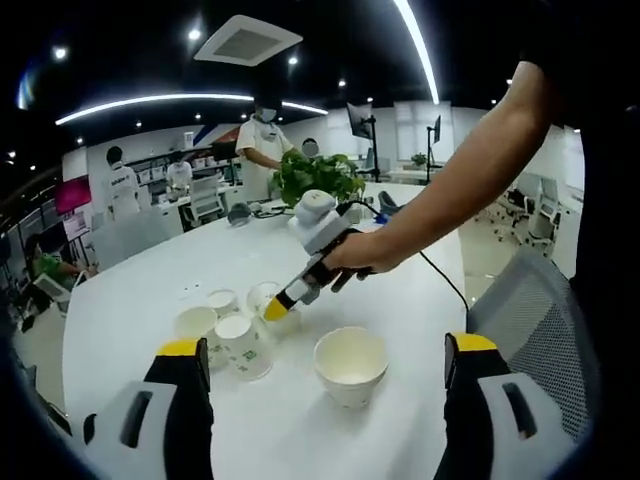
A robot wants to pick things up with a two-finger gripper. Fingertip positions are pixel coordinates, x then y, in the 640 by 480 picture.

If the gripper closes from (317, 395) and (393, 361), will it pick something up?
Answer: Yes

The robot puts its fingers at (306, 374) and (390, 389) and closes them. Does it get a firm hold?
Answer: Yes

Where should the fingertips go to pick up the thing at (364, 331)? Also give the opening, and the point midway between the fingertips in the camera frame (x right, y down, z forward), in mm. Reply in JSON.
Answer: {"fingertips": [[310, 373], [391, 373]], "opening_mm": 90, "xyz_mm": [29, 148, 195]}

